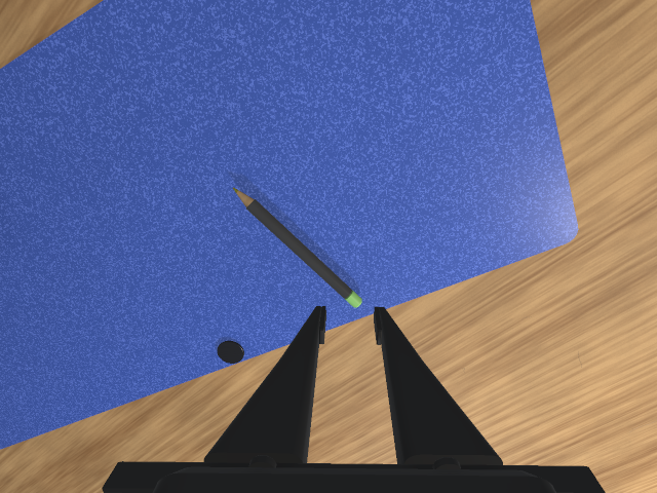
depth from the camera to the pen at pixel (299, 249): 214 mm
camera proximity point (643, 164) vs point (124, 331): Point (643, 164)
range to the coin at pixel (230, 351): 258 mm
